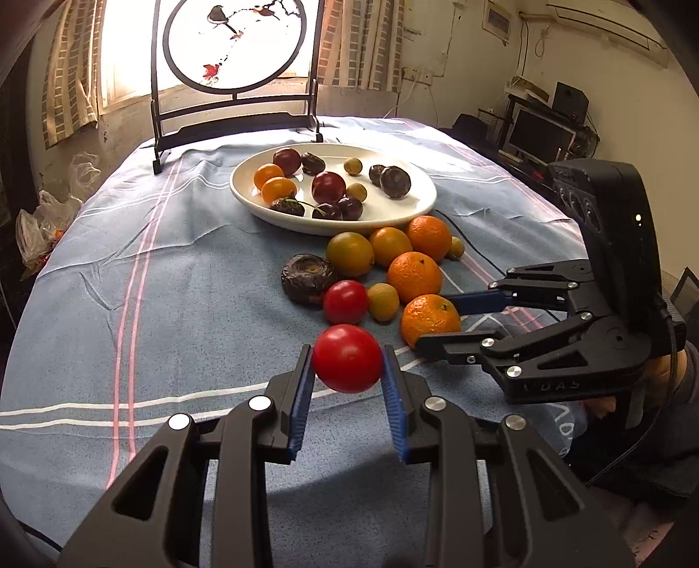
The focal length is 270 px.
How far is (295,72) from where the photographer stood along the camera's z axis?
0.933 meters

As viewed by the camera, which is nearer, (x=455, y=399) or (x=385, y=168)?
(x=455, y=399)

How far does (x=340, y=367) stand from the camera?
0.104 metres

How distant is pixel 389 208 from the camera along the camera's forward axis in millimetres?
316

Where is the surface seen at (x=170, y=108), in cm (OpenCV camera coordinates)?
(-77.3, -78.5, 79.1)

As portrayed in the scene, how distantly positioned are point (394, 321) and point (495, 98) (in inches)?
74.55

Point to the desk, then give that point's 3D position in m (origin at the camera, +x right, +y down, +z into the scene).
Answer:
(175, 306), at (-0.138, 0.016, 0.185)

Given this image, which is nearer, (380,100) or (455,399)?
(455,399)

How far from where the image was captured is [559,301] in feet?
0.462

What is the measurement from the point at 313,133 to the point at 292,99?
0.127 meters

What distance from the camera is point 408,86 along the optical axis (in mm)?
1127

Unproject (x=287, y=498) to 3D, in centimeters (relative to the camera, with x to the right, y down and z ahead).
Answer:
(-2.8, 9.9, 9.5)

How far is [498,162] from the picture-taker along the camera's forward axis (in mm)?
1031

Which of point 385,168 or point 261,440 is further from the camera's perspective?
point 385,168

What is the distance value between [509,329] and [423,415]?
174mm

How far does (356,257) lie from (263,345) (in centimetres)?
9.7

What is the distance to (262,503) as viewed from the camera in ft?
0.143

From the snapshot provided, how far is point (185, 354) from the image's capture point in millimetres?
159
